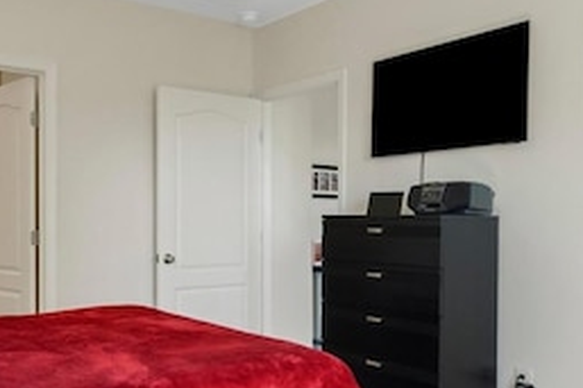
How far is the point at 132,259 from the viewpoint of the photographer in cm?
402

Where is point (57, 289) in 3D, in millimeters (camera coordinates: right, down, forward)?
(-1374, 561, 3674)

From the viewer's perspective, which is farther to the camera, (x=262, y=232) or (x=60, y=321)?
(x=262, y=232)

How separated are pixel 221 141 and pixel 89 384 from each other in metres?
2.94

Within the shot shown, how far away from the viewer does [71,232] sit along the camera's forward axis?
3770 millimetres

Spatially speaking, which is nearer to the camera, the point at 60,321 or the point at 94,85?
the point at 60,321

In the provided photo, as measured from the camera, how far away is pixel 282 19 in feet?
14.5

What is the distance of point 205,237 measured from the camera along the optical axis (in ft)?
13.9

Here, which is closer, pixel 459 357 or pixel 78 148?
pixel 459 357

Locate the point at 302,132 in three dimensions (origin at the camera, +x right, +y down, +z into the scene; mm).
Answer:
(73, -476, 5168)

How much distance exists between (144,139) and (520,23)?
229cm

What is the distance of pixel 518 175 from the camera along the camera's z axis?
10.0ft

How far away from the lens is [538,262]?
2954 mm

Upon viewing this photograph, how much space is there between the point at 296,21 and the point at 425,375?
2.52 meters

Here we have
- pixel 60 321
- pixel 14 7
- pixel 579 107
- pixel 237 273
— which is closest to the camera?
pixel 60 321

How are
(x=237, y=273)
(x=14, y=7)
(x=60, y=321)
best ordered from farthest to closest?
(x=237, y=273)
(x=14, y=7)
(x=60, y=321)

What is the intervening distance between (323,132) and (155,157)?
1.76 m

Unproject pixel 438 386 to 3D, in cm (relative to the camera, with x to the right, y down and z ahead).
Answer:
(61, 81, 273)

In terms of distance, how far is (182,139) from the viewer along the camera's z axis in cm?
417

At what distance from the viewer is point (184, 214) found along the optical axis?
415 centimetres

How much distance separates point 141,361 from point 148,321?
0.71 m

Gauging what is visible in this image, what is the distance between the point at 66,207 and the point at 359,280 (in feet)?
5.92

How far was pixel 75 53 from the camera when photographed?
385cm
